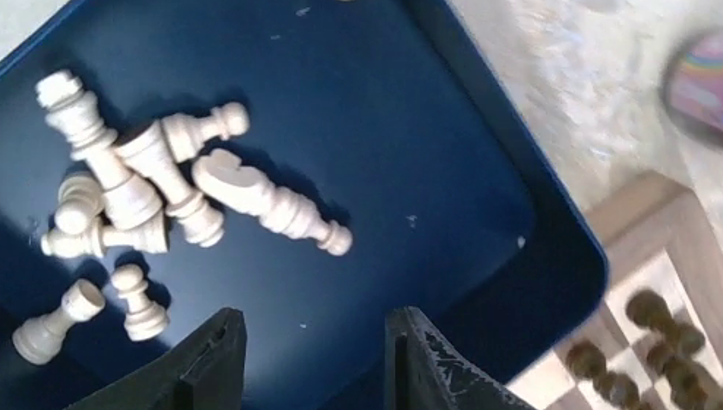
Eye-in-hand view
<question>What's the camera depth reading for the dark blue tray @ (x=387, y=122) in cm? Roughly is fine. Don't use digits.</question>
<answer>twenty-four centimetres</answer>
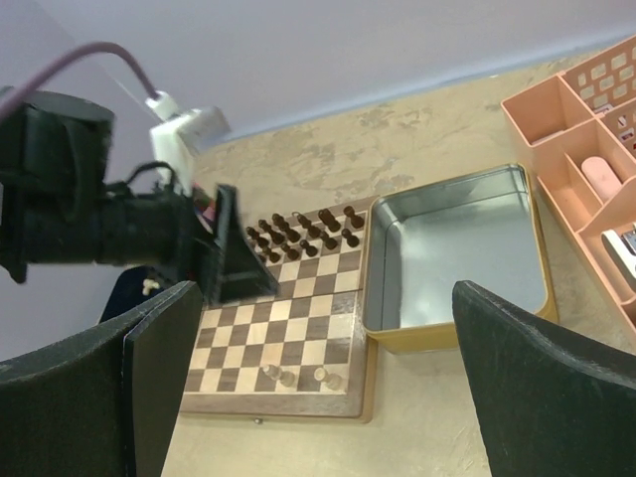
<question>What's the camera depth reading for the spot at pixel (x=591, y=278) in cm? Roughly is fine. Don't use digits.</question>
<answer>thirty-nine centimetres</answer>
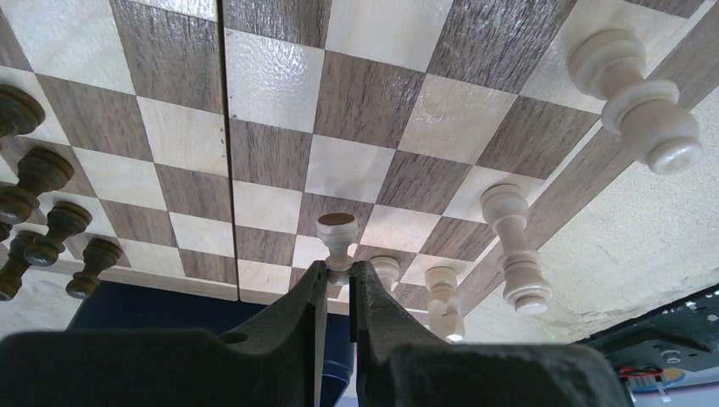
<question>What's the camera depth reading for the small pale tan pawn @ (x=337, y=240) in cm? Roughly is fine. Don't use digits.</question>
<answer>fourteen centimetres</answer>
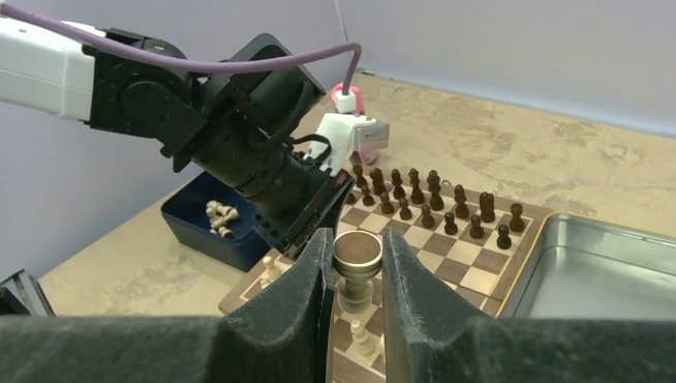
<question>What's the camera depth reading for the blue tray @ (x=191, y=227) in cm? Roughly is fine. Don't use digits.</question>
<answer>sixty centimetres</answer>
